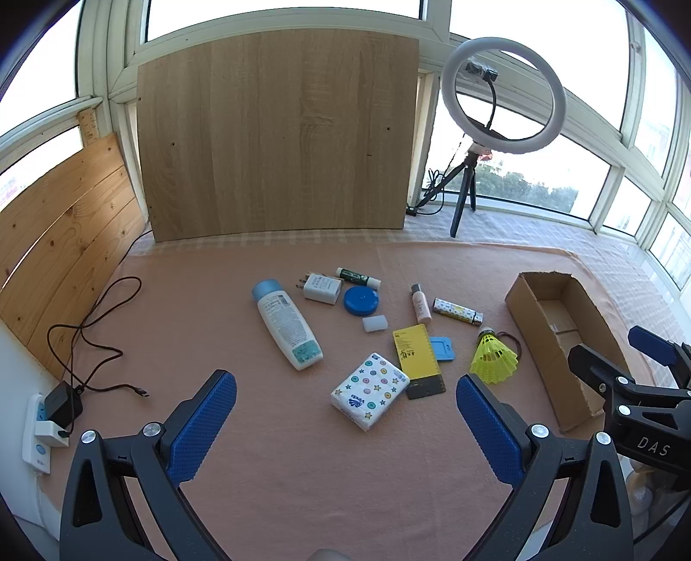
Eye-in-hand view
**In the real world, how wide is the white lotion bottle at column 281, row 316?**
about 0.046m

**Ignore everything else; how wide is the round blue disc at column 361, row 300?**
about 0.050m

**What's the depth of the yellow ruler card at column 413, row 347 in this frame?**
about 0.328m

